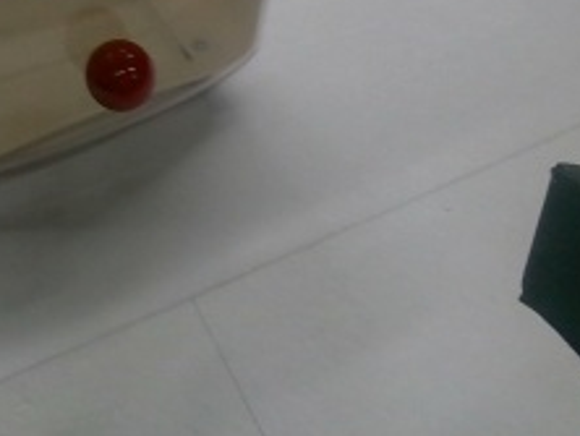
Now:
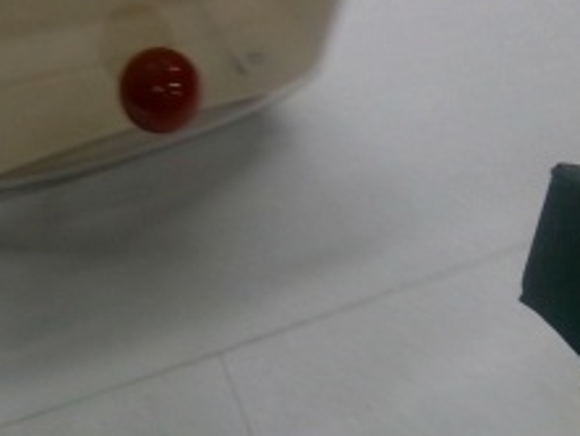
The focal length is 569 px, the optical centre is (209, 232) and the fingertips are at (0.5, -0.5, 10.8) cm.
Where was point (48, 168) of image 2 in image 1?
[29, 153]
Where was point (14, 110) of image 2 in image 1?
out of view
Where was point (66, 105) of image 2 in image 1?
[38, 98]
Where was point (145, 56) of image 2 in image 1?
[105, 47]
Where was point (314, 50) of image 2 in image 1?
[249, 36]
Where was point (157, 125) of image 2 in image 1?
[121, 103]
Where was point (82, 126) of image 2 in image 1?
[53, 116]
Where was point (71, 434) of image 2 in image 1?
[74, 377]
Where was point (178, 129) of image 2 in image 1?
[141, 107]
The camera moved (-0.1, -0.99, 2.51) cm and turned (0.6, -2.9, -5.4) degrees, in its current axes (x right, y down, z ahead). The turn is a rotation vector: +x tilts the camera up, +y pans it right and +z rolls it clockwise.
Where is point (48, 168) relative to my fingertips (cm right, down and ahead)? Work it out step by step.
Match in image 1: (29, 153)
Lens distortion: small
With the camera's turn undone = (29, 153) rotated by (-0.6, 2.9, 5.4) degrees = (68, 145)
Disparity in y = 145 − 168 = -23 px
Pixels from centre = 145 − 232 = -87 px
Depth = (focal length × move down − pixels from centre × move ahead) / disparity = (569 × (-0.99) − (-87) × 2.51) / (-23) = (-563.31 − (-218.37)) / (-23) = -344.94 / (-23) = 15.0 cm
Right of the camera = (x − centre x) × depth / focal length = (48 − 209) × 15.0 / 569 = -4.2 cm
Down from the camera = (y − centre y) × depth / focal length = (168 − 232) × 15.0 / 569 = -1.7 cm
From the fingertips = (right, down, depth) − fingertips = (-4.2, -1.7, 15.0) − (0.5, -0.5, 10.8) = (-4.7, -1.2, 4.2) cm
Would the fingertips close on that exact spot? no
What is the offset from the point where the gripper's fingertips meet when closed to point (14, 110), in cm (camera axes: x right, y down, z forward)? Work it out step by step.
Match in image 1: out of view, so can't triangulate
Depth ≈ 15.8 cm
Right of the camera = (x − centre x) × depth / focal length = (14 − 209) × 15.8 / 569 = -5.4 cm
Down from the camera = (y − centre y) × depth / focal length = (110 − 232) × 15.8 / 569 = -3.4 cm
From the fingertips = (right, down, depth) − fingertips = (-5.4, -3.4, 15.8) − (0.5, -0.5, 10.8) = (-5.9, -2.9, 5.0) cm
Would the fingertips close on that exact spot? no
